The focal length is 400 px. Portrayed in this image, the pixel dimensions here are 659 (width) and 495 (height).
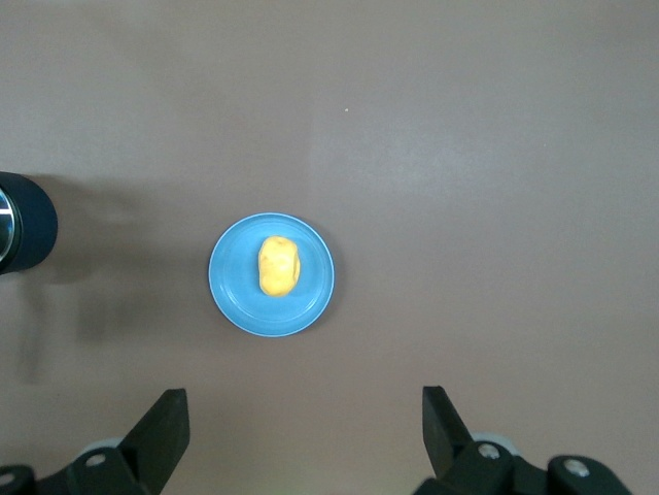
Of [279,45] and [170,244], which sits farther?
[170,244]

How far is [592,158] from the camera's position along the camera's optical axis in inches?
24.15

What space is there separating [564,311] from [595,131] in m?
0.287

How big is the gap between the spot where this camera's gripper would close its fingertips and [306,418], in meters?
0.563

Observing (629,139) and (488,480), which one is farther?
(629,139)

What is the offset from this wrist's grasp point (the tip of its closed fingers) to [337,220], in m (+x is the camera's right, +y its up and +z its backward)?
(0.019, 0.106, -0.471)

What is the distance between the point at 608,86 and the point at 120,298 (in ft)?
2.756

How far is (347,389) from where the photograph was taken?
66.9cm

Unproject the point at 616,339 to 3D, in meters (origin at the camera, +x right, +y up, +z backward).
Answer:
(0.467, -0.149, -0.648)

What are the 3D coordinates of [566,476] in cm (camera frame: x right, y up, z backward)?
(5.5, -5.3, -9.2)

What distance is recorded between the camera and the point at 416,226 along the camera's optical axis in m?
0.633

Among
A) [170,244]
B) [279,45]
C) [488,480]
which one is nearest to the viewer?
[488,480]

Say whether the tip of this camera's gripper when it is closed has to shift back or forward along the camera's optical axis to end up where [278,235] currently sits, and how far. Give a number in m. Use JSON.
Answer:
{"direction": "forward", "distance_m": 0.470}

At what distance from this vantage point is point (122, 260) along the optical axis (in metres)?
0.651

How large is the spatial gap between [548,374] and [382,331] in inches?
11.29

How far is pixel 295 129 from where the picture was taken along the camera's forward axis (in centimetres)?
61.9

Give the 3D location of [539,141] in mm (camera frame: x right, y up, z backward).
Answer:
(320, 166, -612)

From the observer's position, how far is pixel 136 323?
663 mm

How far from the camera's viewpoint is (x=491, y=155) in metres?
0.617

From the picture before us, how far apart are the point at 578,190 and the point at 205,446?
74.9 centimetres

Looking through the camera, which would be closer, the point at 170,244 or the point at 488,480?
the point at 488,480

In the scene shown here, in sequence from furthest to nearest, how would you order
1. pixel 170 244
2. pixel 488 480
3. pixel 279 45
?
1. pixel 170 244
2. pixel 279 45
3. pixel 488 480

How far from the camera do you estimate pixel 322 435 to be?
680mm

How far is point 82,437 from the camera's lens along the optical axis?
2.263ft

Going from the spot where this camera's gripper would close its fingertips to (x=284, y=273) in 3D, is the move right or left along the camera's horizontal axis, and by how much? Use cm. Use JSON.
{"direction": "left", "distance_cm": 6.0}

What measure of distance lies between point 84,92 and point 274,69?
301mm

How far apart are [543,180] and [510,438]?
434 millimetres
